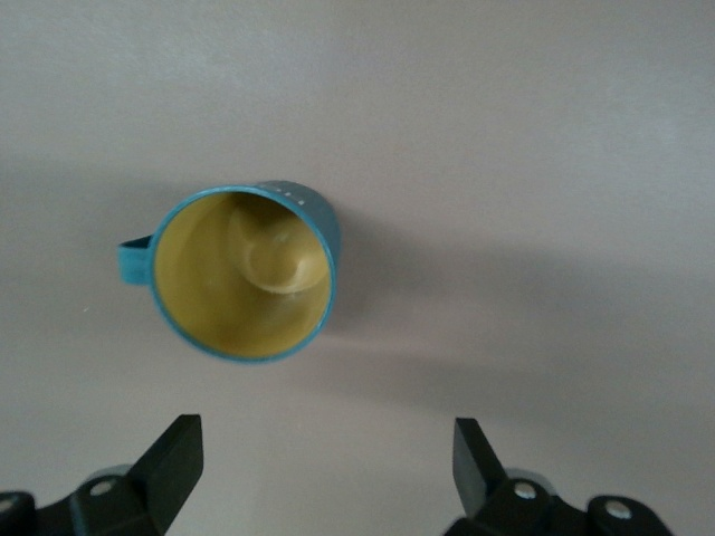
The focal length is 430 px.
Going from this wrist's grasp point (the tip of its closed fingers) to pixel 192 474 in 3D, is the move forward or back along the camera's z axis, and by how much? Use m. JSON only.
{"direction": "back", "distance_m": 0.022}

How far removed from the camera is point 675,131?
0.853ft

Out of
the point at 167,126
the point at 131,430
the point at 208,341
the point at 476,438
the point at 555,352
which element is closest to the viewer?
the point at 476,438

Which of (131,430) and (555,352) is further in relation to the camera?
(131,430)

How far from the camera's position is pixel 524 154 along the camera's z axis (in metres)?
0.27

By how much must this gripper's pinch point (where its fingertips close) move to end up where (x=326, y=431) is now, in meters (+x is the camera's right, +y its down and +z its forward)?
(-0.014, 0.059, 0.153)

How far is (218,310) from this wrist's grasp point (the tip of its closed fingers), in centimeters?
10.4

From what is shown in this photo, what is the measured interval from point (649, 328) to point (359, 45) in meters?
0.27

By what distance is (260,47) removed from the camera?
0.25 metres

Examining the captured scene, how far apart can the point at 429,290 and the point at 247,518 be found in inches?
9.15

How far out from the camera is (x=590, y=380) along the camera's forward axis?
0.992 feet

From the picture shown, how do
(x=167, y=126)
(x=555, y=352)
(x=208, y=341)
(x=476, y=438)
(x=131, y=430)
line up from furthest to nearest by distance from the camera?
(x=131, y=430), (x=555, y=352), (x=167, y=126), (x=208, y=341), (x=476, y=438)

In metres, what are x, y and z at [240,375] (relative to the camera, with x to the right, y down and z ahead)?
(-0.085, 0.075, 0.307)

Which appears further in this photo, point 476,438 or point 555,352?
point 555,352

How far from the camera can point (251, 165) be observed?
0.27 meters

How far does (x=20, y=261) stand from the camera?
0.29 meters

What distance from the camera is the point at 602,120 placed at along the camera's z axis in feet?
0.85

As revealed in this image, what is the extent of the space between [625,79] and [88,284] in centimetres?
36.5

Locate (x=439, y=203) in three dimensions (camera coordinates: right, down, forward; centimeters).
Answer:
(5.0, -4.2, 27.4)

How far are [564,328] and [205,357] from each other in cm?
25.0

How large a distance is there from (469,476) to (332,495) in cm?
24.1

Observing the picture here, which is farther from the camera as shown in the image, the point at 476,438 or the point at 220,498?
the point at 220,498

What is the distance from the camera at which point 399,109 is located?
0.853 ft

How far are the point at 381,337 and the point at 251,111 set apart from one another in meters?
0.17

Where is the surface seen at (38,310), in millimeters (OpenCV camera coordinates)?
(-223, 29, 297)

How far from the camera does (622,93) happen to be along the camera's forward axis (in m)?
0.26

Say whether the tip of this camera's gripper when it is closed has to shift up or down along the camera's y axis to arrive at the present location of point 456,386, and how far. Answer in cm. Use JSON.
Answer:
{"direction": "down", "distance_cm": 2.3}
